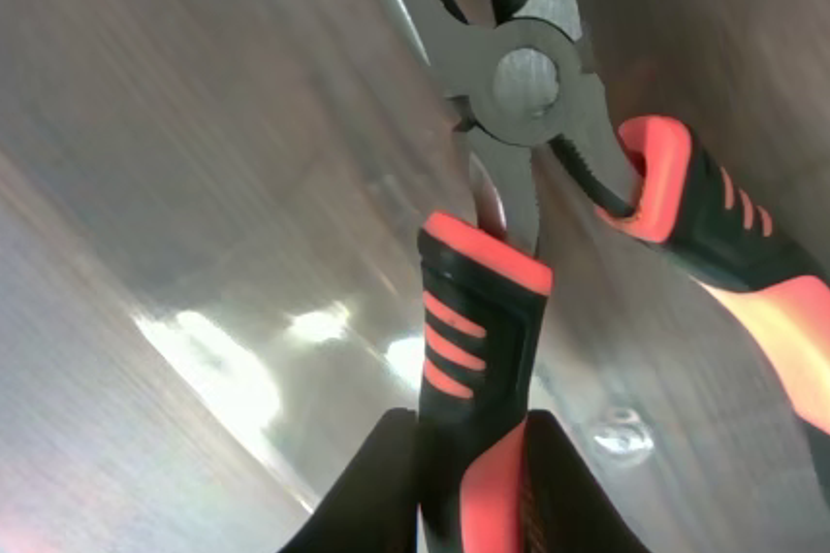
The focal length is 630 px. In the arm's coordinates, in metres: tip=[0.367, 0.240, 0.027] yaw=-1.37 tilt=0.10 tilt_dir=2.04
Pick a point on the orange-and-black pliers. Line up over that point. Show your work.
Orange-and-black pliers: at (520, 97)
Going straight down, the gripper lands at: (462, 442)
Gap right in the picture ≈ 0.007 m
Gap up in the picture ≈ 0.051 m
Picture right, in the arm's axes = (cos(yaw), sin(yaw)) = (cos(-1.37), sin(-1.37)) = (0.199, -0.980)
Picture up, in the arm's axes = (-sin(yaw), cos(yaw)) = (0.980, 0.199)
Move = gap right · picture right + gap up · picture up = 0.007 · (0.199, -0.980) + 0.051 · (0.980, 0.199) = (0.051, 0.003) m
Goal = tip + move = (0.367, 0.240) + (0.051, 0.003) = (0.418, 0.243) m
Length of the move = √(0.051² + 0.003²) = 0.051 m
Lined up to begin with (within 0.02 m)? 0.051 ≥ 0.02, so no
